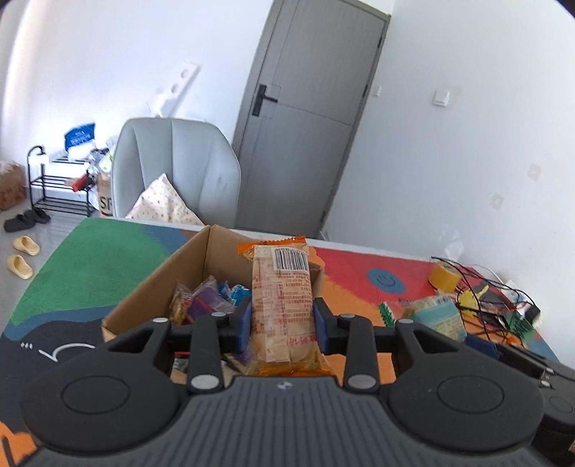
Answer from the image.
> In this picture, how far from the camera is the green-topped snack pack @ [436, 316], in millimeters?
169 millimeters
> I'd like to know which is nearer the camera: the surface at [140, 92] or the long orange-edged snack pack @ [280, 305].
The long orange-edged snack pack @ [280, 305]
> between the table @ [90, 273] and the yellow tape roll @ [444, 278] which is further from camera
The yellow tape roll
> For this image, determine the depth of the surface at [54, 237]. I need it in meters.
1.323 meters
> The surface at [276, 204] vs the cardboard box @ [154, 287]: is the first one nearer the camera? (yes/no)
No
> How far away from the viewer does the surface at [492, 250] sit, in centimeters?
76.2 centimeters
